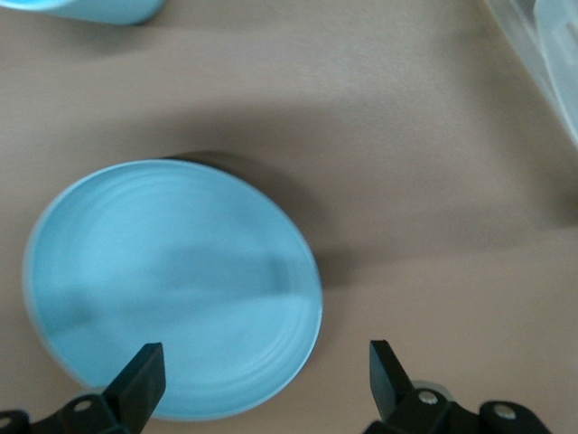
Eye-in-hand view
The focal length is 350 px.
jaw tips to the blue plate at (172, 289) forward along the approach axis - 95 mm
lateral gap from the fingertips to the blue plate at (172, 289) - 76 mm to the left
